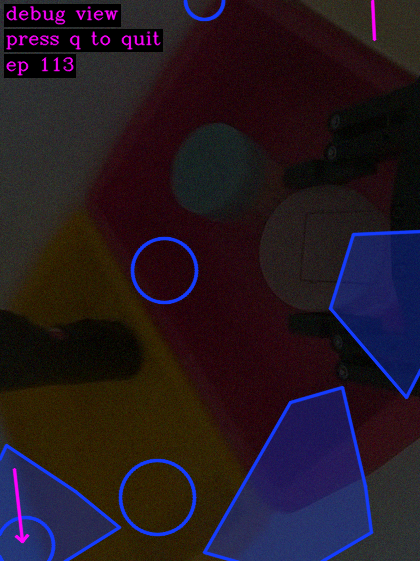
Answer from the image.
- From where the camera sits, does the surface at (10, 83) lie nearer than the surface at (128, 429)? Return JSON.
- {"value": true}
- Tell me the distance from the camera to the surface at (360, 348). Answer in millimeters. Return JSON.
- {"value_mm": 136}
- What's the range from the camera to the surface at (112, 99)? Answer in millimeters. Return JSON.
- {"value_mm": 318}
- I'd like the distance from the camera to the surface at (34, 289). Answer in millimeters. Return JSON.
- {"value_mm": 374}
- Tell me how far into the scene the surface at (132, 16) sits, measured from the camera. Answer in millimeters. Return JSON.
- {"value_mm": 283}
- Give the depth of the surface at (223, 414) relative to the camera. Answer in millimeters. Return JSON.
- {"value_mm": 251}
